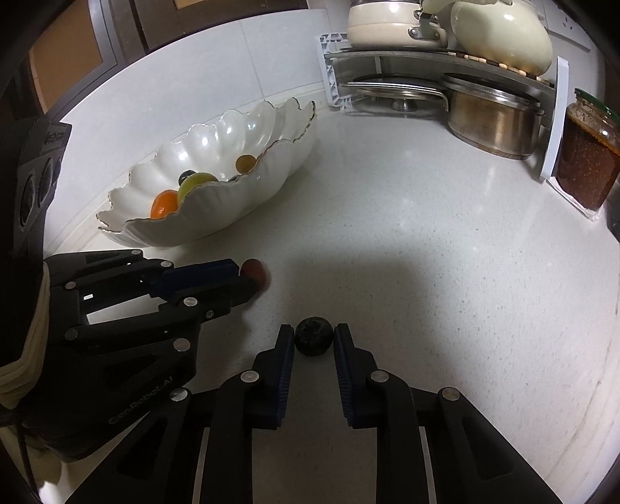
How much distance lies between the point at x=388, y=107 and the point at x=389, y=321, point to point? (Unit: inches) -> 17.7
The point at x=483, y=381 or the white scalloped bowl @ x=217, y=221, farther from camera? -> white scalloped bowl @ x=217, y=221
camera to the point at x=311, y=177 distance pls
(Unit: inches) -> 9.7
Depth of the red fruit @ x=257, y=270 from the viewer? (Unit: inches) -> 6.3
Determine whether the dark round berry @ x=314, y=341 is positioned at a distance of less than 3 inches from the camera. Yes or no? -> No
